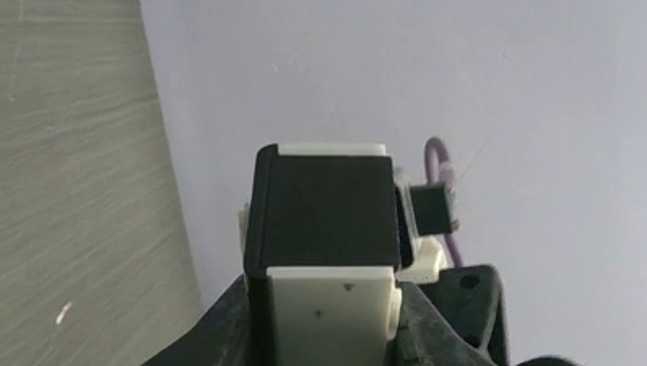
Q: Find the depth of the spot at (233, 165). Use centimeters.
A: About 82.9 centimeters.
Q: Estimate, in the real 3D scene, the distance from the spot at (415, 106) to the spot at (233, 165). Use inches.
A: Estimated: 8.7 inches.
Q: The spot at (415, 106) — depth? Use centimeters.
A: Around 79.7 centimeters.
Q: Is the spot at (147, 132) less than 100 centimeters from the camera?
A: yes
